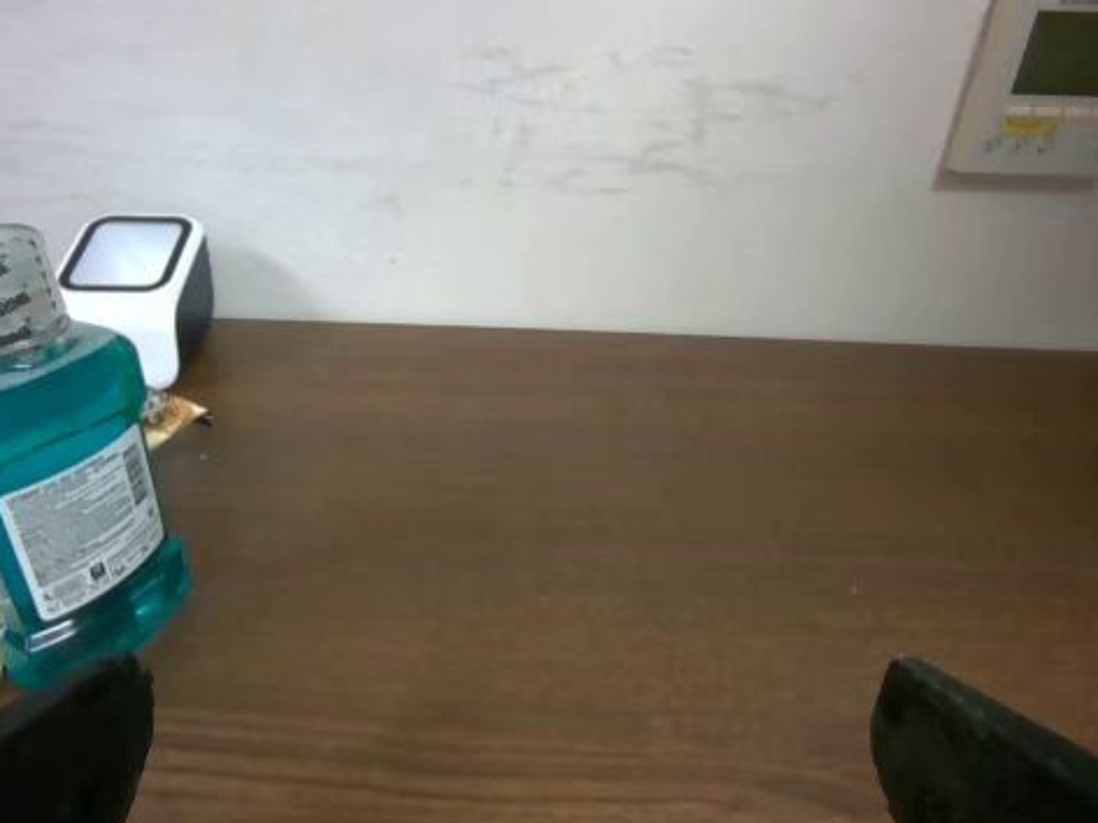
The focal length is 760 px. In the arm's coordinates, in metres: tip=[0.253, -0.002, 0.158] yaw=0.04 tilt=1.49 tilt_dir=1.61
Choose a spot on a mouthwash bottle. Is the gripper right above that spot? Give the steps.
Mouthwash bottle: pixel (22, 419)
Where the gripper would land: below the picture
Gap right in the picture ≈ -0.160 m
Gap up in the picture ≈ 0.149 m
Picture right, in the arm's axes = (cos(yaw), sin(yaw)) = (cos(0.04), sin(0.04)) = (0.999, 0.040)
Picture up, in the arm's axes = (-sin(yaw), cos(yaw)) = (-0.040, 0.999)
Move = gap right × picture right + gap up × picture up = -0.160 × (0.999, 0.040) + 0.149 × (-0.040, 0.999) = (-0.166, 0.142) m
New position = tip + move = (0.253, -0.002) + (-0.166, 0.142) = (0.087, 0.140) m
Length of the move = √((-0.166)² + 0.142²) = 0.218 m
Lined up (within 0.02 m)? 0.218 ≥ 0.02, so no
